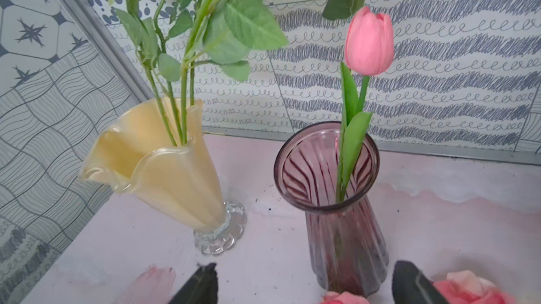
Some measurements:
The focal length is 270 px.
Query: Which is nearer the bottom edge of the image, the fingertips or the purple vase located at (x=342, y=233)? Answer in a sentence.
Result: The fingertips are nearer the bottom of the image than the purple vase located at (x=342, y=233).
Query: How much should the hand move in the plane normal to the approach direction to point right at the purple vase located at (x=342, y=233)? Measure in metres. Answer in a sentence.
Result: The sideways and vertical offset from the gripper's axis to the purple vase located at (x=342, y=233) is 0.038 metres right and 0.125 metres down.
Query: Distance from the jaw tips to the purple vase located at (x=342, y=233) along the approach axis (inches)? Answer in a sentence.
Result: Along the gripper's pointing direction, the purple vase located at (x=342, y=233) lies ahead of the fingertips by 5.3 inches.
